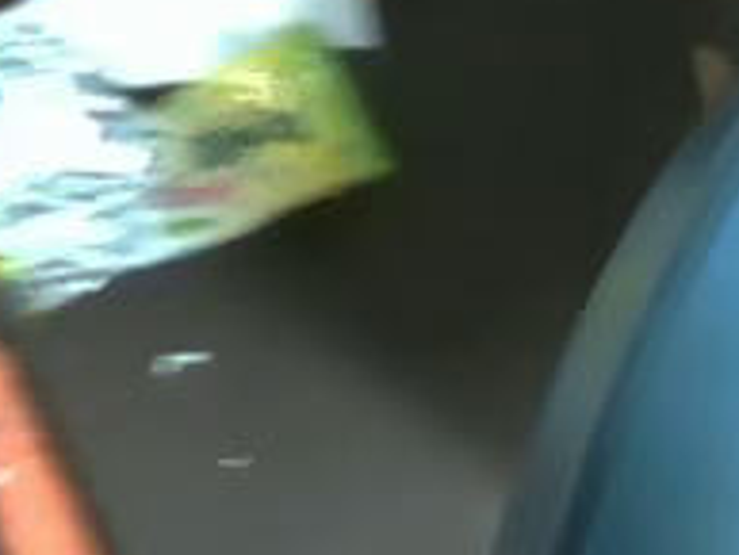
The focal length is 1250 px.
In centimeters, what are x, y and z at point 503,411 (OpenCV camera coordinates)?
(4.4, 4.3, 40.2)

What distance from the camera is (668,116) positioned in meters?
0.441

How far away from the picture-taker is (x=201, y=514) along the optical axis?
38.4 cm

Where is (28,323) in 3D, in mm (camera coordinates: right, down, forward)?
(-105, 14, 399)

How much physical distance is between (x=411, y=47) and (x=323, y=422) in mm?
138

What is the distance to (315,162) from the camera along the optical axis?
416 mm

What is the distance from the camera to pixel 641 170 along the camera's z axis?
43.3cm

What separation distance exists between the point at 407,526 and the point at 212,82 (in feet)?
0.521

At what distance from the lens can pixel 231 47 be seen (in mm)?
420

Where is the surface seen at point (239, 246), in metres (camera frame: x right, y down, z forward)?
(-0.042, -0.010, 0.413)

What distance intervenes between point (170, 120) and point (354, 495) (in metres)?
0.135

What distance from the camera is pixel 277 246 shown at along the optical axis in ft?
1.357

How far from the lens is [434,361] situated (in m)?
0.406

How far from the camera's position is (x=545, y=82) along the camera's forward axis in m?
0.441

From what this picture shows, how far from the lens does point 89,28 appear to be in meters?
0.401
